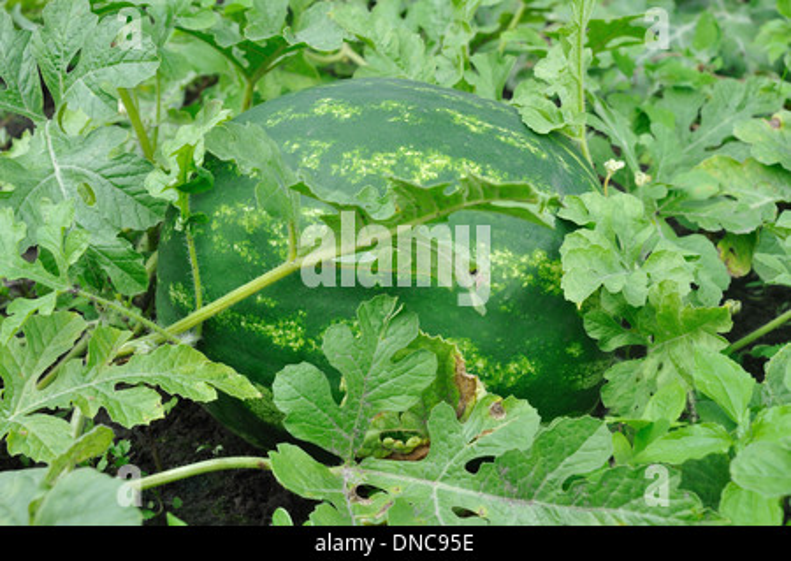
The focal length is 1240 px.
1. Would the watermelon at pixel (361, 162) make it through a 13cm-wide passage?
No.
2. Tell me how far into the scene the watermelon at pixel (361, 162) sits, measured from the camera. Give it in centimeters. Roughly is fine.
80cm, roughly.
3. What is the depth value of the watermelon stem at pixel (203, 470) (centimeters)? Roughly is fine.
Depth: 76cm.
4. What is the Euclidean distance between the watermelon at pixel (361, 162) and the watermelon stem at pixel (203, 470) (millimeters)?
It comes to 219mm.
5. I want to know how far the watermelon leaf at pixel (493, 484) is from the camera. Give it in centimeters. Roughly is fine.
That's 71cm.
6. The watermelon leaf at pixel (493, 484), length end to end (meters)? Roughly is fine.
About 0.24m.
